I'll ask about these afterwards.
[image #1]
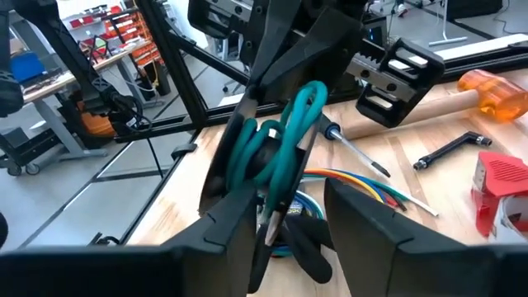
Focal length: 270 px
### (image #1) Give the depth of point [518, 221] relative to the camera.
25.7 cm

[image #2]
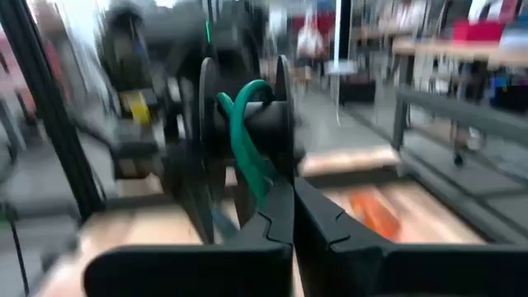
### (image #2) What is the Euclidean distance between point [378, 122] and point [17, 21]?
328.6 cm

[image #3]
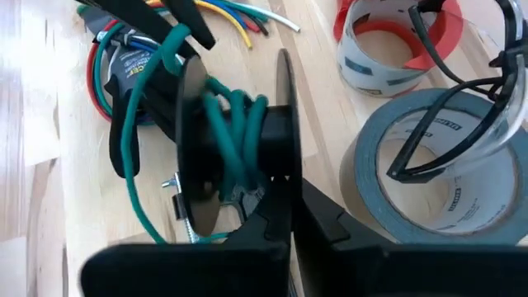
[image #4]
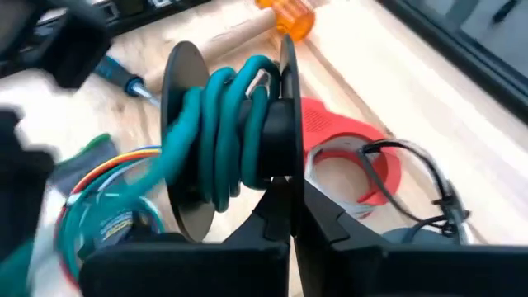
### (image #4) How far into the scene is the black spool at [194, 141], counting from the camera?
9.8 cm

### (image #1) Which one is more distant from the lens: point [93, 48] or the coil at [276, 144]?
point [93, 48]

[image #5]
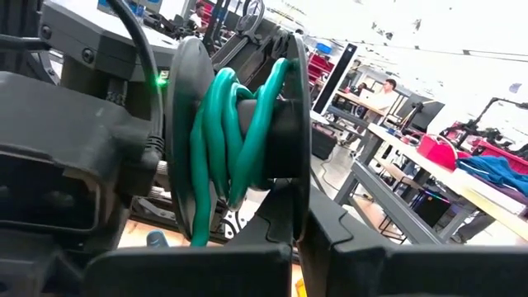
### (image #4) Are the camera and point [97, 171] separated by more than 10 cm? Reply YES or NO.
YES

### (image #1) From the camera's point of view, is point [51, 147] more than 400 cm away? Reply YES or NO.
NO

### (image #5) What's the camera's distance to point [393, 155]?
204.0 cm

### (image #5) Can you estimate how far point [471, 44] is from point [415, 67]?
82.2 cm

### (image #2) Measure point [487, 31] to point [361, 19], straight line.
377.5 cm

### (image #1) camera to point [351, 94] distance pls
58.1 cm

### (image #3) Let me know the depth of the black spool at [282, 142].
10.4 cm

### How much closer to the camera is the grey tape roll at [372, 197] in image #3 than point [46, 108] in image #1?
254.9 cm

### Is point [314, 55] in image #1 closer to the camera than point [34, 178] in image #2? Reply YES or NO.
YES

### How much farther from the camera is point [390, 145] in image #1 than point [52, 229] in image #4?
12.4 cm

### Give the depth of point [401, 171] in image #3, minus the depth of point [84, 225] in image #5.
6.1 cm

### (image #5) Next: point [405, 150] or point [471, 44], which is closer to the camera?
point [405, 150]

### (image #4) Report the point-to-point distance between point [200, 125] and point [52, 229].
30.6 cm

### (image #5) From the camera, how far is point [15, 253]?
9.1 cm

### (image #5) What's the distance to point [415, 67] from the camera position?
408.7 cm

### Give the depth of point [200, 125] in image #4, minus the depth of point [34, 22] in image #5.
-26.0 cm

